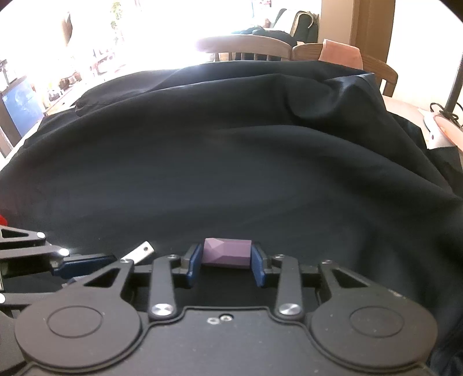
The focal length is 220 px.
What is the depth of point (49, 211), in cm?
21.0
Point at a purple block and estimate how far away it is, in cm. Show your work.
Pixel: (220, 252)
Endpoints: (225, 267), (227, 239)
Size in the image = √((227 - 225)² + (267 - 239)²) = 28 px
True size ≈ 1.8 cm
Depth = focal length · true size / size in the image = 220 · 1.8 / 28 = 14.1 cm
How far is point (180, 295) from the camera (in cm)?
15.2
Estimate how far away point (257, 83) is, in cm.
24.8
